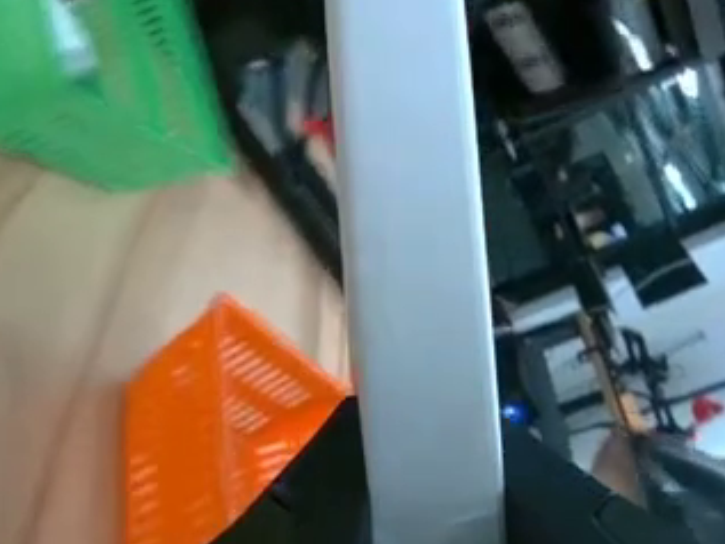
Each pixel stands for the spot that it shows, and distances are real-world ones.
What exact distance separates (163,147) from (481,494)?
0.27m

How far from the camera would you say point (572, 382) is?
3.85 metres

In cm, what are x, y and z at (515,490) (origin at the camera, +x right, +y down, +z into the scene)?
(1.6, 2.3, 7.7)

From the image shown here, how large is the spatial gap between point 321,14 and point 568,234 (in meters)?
3.89

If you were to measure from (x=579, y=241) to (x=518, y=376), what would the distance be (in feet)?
3.50

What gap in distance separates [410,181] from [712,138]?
4.86 m

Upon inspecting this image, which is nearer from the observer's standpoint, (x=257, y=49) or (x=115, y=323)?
(x=115, y=323)

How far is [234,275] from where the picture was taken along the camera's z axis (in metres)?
0.43

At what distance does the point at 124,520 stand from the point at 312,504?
0.22 metres

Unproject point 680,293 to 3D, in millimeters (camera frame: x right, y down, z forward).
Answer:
(1737, 122, 4061)

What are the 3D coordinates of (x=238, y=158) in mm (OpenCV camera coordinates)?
(-84, -76, 511)

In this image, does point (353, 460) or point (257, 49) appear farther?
point (257, 49)

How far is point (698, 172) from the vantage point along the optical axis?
4458 millimetres

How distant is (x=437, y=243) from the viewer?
8.1 centimetres

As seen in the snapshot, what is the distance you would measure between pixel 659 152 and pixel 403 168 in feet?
15.76

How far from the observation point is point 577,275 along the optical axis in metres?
4.14

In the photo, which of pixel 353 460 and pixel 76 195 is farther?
pixel 76 195

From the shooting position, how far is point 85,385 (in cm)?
28.3

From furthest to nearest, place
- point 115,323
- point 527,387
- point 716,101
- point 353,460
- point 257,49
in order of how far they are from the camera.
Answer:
point 716,101 → point 527,387 → point 257,49 → point 115,323 → point 353,460

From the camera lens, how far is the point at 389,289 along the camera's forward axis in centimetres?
7.9

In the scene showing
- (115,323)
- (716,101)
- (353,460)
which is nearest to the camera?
(353,460)

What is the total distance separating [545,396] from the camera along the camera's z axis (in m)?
3.43

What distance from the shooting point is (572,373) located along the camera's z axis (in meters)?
3.85
